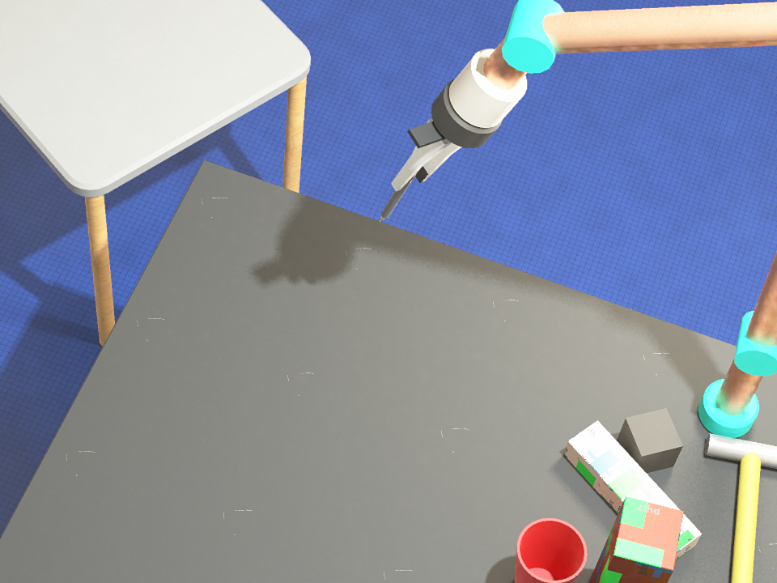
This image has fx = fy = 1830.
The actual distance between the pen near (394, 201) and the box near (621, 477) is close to 0.44 m.
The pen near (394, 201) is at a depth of 2.10 m.
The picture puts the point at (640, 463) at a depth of 2.21 m.
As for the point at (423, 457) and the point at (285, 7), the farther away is the point at (285, 7).
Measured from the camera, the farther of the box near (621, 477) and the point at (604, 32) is the box near (621, 477).
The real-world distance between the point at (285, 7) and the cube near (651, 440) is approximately 1.55 m.
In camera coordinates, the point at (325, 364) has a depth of 2.29 m.
